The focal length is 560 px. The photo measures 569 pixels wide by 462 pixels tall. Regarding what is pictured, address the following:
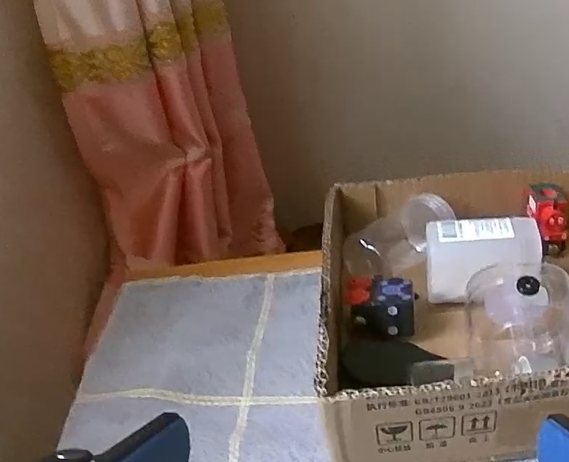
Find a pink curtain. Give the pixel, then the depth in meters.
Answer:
(144, 68), 0.652 meters

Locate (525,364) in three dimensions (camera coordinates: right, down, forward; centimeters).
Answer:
(14.7, 8.1, 31.7)

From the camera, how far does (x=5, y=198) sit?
632 millimetres

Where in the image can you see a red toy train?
(546, 211)

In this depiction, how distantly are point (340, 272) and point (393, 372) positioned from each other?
99 millimetres

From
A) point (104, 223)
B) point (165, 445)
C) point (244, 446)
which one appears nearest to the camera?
point (165, 445)

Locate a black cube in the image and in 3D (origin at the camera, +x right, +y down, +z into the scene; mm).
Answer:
[382, 301], at (68, 48, 384)

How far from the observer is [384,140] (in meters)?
1.01

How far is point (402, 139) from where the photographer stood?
39.73 inches

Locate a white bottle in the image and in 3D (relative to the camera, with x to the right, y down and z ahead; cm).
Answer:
(483, 249), at (14.1, 1.2, 38.6)

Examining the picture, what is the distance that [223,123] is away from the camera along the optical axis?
2.652ft

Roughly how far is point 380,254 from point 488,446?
17.1 centimetres

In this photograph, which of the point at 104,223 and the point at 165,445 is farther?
the point at 104,223

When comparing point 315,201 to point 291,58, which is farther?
point 315,201

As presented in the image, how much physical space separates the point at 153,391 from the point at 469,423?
9.30 inches

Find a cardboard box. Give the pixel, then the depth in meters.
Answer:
(521, 421), 0.289 meters

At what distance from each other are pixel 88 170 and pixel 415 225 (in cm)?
50.1

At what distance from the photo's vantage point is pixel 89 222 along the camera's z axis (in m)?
0.81

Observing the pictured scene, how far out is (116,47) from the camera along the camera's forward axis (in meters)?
0.63

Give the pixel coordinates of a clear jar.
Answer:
(521, 315)

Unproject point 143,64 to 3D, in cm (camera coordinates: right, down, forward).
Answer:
(-17.2, -20.2, 64.8)

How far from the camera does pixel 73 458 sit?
9.4 cm

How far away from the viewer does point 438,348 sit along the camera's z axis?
386 mm
